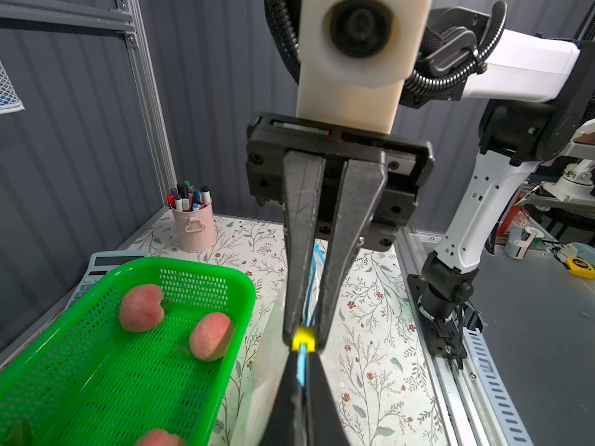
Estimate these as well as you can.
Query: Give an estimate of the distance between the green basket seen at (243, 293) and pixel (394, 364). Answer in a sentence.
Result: The vector from the green basket seen at (243, 293) to pixel (394, 364) has a length of 11.8 inches.
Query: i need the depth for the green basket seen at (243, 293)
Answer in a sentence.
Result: The green basket seen at (243, 293) lies at roughly 17.9 inches from the camera.
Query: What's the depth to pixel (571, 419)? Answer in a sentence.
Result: The z-distance from the camera to pixel (571, 419) is 15.5 inches.
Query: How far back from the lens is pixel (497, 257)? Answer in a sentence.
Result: The depth at pixel (497, 257) is 28.2 inches.
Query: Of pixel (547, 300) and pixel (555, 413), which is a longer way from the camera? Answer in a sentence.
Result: Ranking pixel (547, 300) and pixel (555, 413) by depth, the farther comes out as pixel (547, 300).
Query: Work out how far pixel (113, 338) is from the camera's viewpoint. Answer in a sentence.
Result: The camera is separated from pixel (113, 338) by 17.3 inches.
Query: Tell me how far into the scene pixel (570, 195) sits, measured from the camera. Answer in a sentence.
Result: Pixel (570, 195) sits 39.6 inches from the camera.
